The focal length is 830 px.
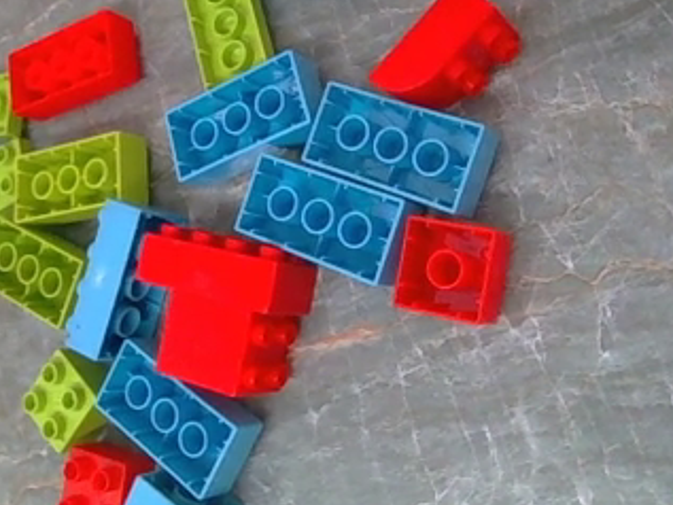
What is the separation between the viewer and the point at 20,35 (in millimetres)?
420

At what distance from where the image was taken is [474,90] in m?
0.294

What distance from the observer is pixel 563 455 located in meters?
0.282

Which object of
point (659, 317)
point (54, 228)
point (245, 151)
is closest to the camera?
point (659, 317)

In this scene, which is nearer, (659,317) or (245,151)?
(659,317)

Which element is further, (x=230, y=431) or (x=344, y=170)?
(x=230, y=431)

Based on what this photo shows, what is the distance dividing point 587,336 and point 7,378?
10.68 inches

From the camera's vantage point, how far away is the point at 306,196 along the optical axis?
313 millimetres

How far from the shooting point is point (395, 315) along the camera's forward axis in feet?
1.024

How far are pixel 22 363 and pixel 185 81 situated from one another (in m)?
0.156

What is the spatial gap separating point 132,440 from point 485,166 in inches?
7.64

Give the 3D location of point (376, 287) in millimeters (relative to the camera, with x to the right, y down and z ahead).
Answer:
(15, 13, 317)

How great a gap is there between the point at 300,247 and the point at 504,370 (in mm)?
85

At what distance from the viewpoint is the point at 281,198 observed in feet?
1.038

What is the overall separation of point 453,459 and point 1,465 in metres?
0.224

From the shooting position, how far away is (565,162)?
0.943 feet

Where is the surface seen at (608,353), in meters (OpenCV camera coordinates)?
(0.088, 0.032, 0.277)

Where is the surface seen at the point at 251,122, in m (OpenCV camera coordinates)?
(-0.034, -0.051, 0.323)

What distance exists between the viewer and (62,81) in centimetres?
37.7

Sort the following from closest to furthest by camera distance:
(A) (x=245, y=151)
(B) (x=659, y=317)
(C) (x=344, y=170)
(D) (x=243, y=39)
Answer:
(B) (x=659, y=317) < (C) (x=344, y=170) < (A) (x=245, y=151) < (D) (x=243, y=39)

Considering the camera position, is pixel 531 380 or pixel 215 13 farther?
pixel 215 13

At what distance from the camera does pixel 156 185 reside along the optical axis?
36.9 centimetres

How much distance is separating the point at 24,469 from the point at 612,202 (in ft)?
0.940
